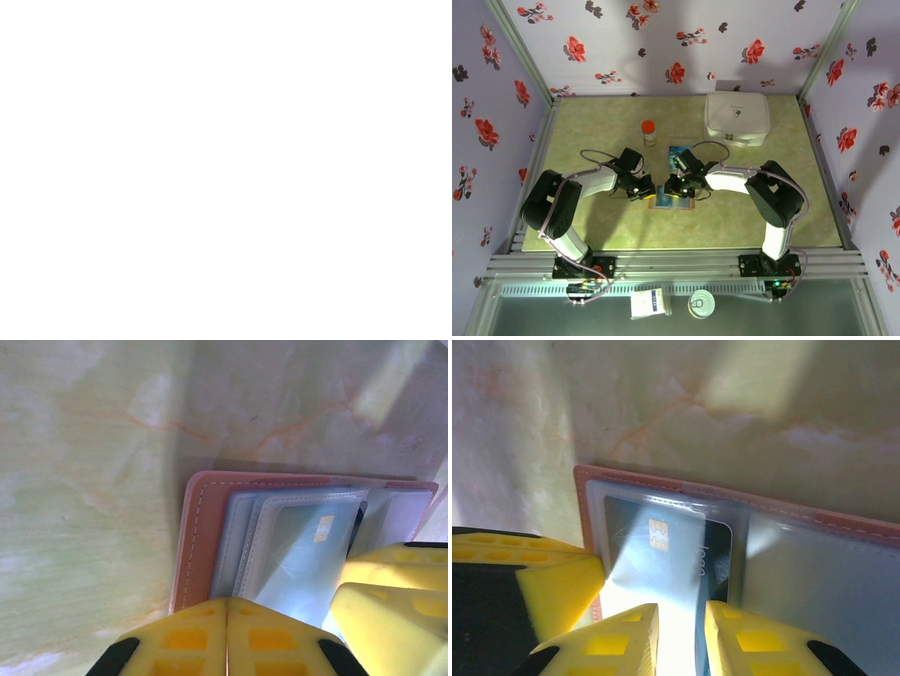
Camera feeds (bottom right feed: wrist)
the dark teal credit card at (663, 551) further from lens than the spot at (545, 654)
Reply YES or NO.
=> YES
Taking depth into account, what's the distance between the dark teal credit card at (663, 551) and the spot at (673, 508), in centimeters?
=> 1.9 centimeters
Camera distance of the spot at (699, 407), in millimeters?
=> 84 millimeters
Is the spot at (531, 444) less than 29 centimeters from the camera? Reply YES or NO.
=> YES
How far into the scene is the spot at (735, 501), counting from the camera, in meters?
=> 0.084 meters
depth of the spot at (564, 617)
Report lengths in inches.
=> 4.1 inches
